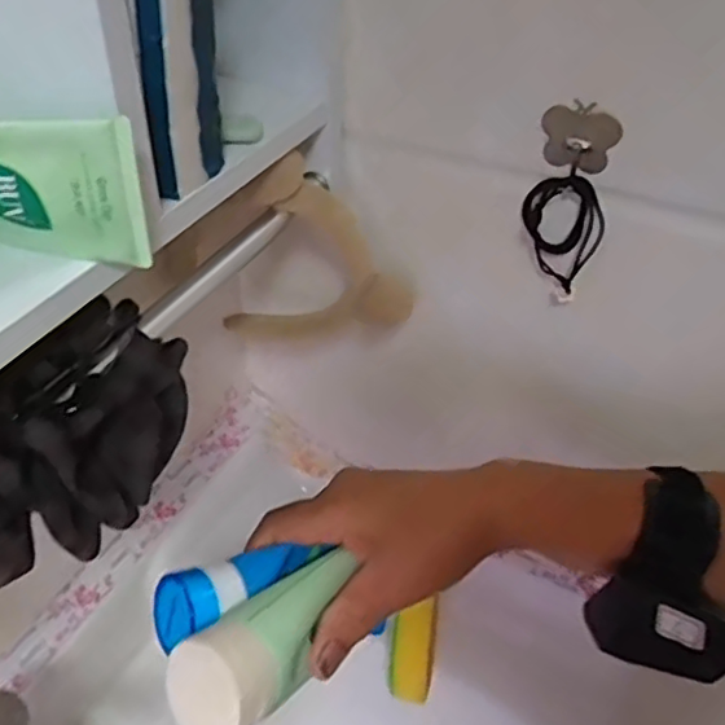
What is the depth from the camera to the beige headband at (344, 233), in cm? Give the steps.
Edge pixels: (225, 317), (408, 317)
Actual size across the view ≈ 13.0 cm
Apparent size = 408 − 225 = 183 px
Focal length ≈ 740 px
Distance = focal length × actual size / apparent size = 740 × 13.0 / 183 = 52.6 cm
